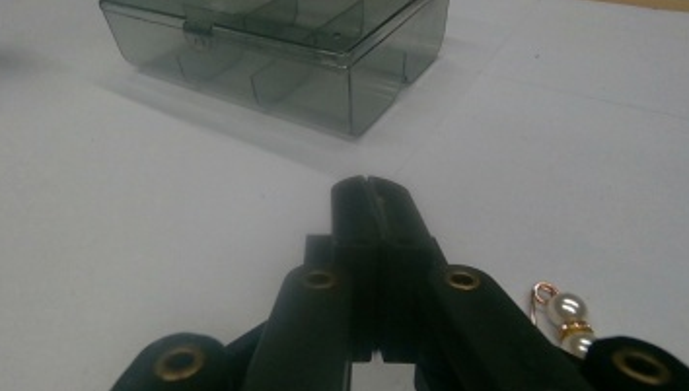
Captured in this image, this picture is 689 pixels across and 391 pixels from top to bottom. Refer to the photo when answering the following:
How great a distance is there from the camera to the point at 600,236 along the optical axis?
6.59 inches

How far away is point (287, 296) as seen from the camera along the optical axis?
6.8cm

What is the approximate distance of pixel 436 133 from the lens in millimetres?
223

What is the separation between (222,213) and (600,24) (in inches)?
11.75

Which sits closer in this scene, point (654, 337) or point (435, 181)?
point (654, 337)

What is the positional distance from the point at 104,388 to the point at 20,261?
0.077 m

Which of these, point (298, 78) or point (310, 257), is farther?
point (298, 78)

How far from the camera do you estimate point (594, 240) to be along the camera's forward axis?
0.166 metres

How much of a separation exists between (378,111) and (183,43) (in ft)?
0.383

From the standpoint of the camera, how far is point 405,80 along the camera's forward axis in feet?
0.814

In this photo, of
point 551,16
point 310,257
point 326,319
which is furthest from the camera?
point 551,16

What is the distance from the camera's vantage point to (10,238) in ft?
0.581

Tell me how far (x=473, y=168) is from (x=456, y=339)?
0.495 feet

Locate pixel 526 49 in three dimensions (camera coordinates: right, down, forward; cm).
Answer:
(12.2, -9.8, 28.7)

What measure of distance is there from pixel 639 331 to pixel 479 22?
0.254 meters

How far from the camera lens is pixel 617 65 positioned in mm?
265

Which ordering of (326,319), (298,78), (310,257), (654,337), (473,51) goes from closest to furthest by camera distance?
1. (326,319)
2. (310,257)
3. (654,337)
4. (298,78)
5. (473,51)

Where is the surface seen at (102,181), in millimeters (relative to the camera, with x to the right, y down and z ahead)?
(-119, -7, 203)

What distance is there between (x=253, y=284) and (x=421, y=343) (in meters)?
0.095

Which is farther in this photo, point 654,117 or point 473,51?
point 473,51

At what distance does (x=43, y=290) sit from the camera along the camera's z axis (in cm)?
15.6

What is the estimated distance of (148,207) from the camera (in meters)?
0.189

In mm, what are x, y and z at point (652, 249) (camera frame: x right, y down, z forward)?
(116, 21, 161)
